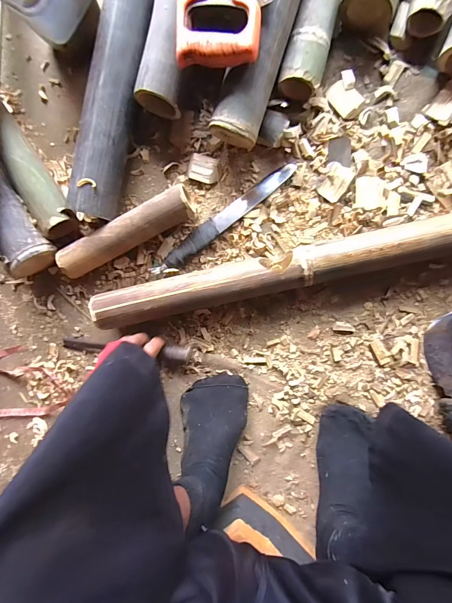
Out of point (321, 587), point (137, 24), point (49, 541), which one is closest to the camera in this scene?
point (49, 541)

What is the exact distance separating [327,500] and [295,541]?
0.107 metres

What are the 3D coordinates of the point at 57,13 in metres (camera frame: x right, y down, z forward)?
(-0.227, -0.388, 0.441)

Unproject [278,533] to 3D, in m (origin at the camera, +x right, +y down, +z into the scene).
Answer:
(0.082, 0.364, 0.505)

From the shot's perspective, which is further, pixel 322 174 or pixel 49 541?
pixel 322 174

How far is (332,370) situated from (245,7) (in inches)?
20.39

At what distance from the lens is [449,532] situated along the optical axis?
10.44 inches

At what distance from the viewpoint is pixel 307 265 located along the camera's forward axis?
0.470m

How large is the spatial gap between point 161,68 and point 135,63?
51 millimetres

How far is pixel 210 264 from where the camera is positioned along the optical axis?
21.33 inches

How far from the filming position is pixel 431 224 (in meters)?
0.454

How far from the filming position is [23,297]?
58.6cm

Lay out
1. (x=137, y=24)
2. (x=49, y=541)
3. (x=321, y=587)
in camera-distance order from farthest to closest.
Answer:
(x=137, y=24) → (x=321, y=587) → (x=49, y=541)

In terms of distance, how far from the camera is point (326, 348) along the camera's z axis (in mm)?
531

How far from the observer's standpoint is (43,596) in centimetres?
14.7

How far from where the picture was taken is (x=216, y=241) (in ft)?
1.770

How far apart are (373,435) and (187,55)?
0.546 m

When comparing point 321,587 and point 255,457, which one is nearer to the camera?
point 321,587

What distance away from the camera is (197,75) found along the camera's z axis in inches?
19.83

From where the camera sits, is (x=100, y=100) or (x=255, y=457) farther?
(x=255, y=457)

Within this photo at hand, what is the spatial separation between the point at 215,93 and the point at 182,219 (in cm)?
20.1

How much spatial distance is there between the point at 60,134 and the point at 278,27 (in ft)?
1.260

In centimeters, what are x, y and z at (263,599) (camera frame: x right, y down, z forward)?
(3.8, 30.6, 33.2)
